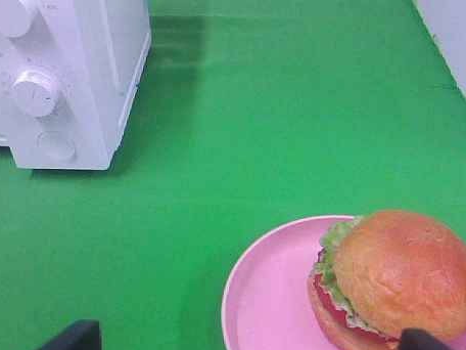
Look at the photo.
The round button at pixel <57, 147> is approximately 3.5 centimeters in width.
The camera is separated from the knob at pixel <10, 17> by 39.5 centimeters.
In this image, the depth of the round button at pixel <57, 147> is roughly 50.2 centimeters.
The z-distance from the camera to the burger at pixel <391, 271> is 33.1 centimeters.
